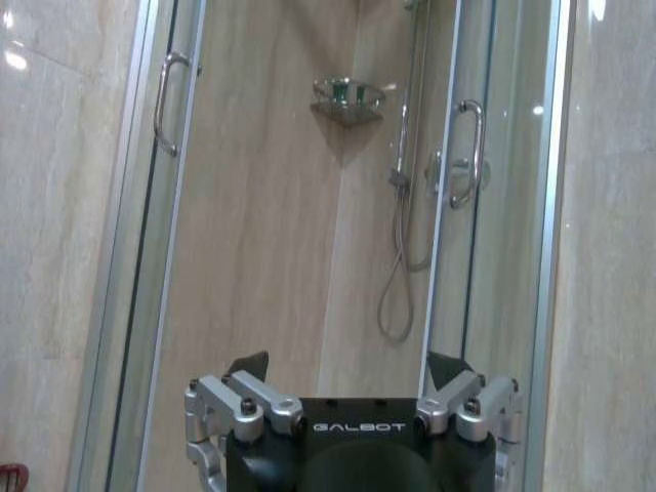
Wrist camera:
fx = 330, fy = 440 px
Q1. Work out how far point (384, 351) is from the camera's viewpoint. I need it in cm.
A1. 121.3 centimeters

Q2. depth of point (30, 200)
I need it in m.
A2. 0.874 meters

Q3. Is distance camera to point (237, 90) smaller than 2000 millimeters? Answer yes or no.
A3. yes

